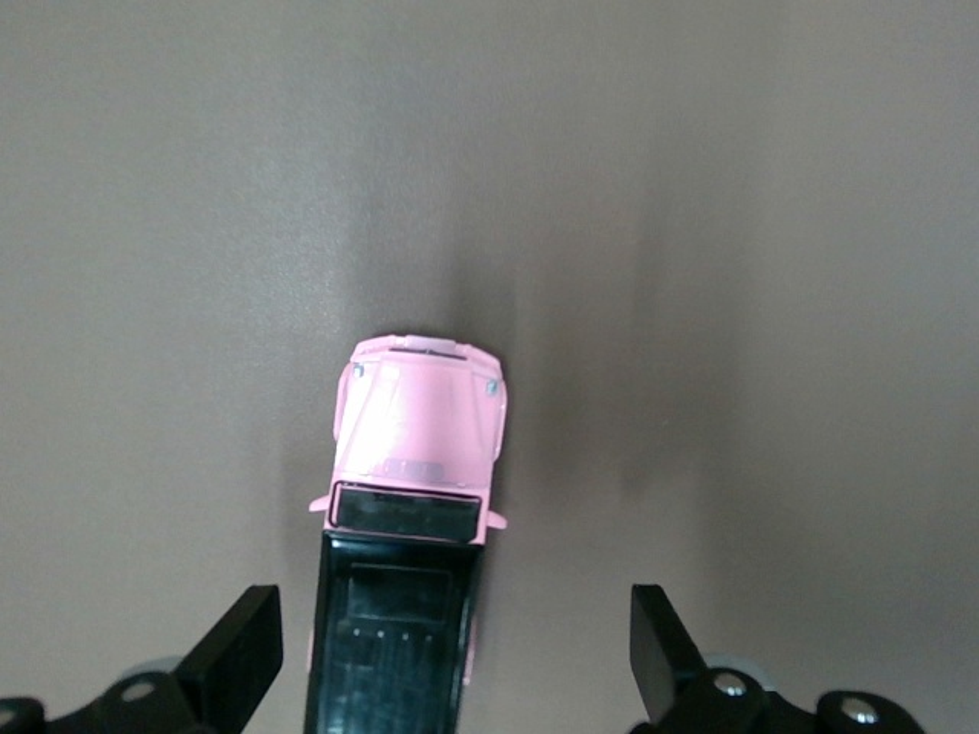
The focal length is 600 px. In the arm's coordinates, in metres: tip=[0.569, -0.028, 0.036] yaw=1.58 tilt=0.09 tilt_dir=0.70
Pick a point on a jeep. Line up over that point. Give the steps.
Jeep: pixel (416, 444)
Spot straight below the gripper: (457, 597)
Offset right in the picture ≈ -0.011 m
Offset up in the picture ≈ 0.039 m
Picture right, in the arm's axes = (cos(yaw), sin(yaw)) = (cos(1.58), sin(1.58)) = (-0.009, 1.000)
Picture up, in the arm's axes = (-sin(yaw), cos(yaw)) = (-1.000, -0.009)
Move = offset right · picture right + offset up · picture up = -0.011 · (-0.009, 1.000) + 0.039 · (-1.000, -0.009) = (-0.039, -0.011) m
Target = tip + move = (0.569, -0.028) + (-0.039, -0.011) = (0.530, -0.039) m
Length of the move = √((-0.039)² + (-0.011)²) = 0.041 m
Lined up before the move (within 0.02 m)? 0.041 ≥ 0.02, so no
